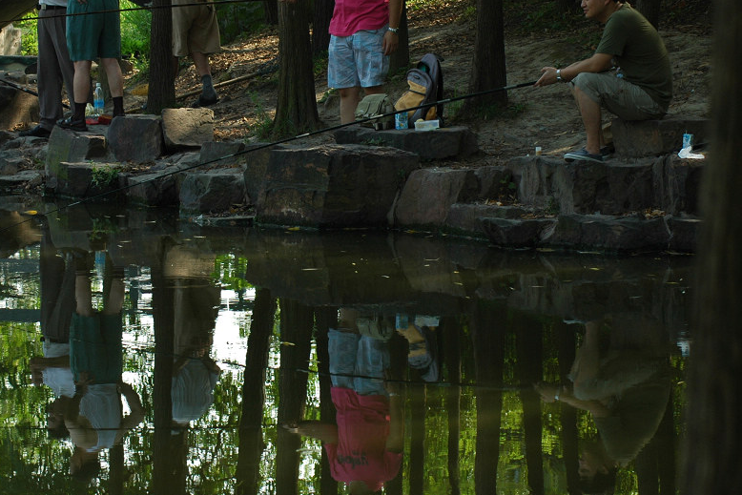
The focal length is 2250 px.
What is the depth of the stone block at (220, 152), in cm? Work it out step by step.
Edge pixels: (201, 147), (245, 147)
True size ≈ 31.9 cm
Apparent size = 245 - 201 = 44 px
Distance from the camera = focal length × true size / apparent size = 2250 × 31.9 / 44 = 1631.2 cm
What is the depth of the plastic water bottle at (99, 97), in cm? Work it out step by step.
Edge pixels: (96, 82), (99, 116)
True size ≈ 33.3 cm
Apparent size = √((99 - 96)² + (116 - 82)²) = 34 px
Distance from the camera = focal length × true size / apparent size = 2250 × 33.3 / 34 = 2203.7 cm
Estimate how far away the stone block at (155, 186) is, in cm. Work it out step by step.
Edge pixels: (127, 188), (177, 188)
True size ≈ 36.6 cm
Apparent size = 177 - 127 = 50 px
Distance from the camera = focal length × true size / apparent size = 2250 × 36.6 / 50 = 1647.0 cm
